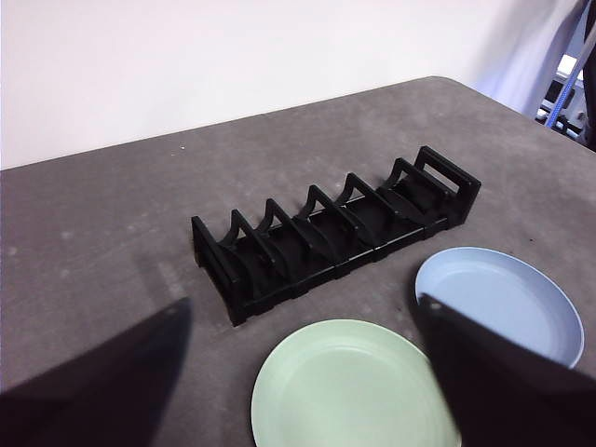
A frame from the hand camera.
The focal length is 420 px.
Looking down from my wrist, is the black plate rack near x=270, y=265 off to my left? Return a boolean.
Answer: True
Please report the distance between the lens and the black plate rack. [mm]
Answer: 479 millimeters
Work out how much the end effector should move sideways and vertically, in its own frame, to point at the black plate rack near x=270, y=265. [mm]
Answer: 39 millimeters left, 140 millimeters down
